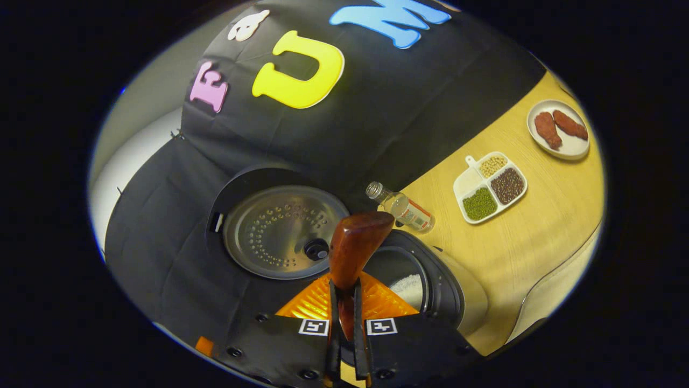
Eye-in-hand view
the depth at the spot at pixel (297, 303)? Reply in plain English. Relative to the camera, the spot at pixel (297, 303) sits at a depth of 83 millimeters.
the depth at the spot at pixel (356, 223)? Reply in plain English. Relative to the camera, the spot at pixel (356, 223) sits at a depth of 84 millimeters.
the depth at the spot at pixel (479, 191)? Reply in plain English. Relative to the camera, the spot at pixel (479, 191) sits at a depth of 301 millimeters.
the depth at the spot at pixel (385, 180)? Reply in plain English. Relative to the camera, the spot at pixel (385, 180) sits at a depth of 667 millimeters.
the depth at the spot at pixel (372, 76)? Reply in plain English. Relative to the camera, the spot at pixel (372, 76) sits at a depth of 402 millimeters.
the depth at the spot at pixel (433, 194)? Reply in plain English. Relative to the camera, the spot at pixel (433, 194) sits at a depth of 475 millimeters.
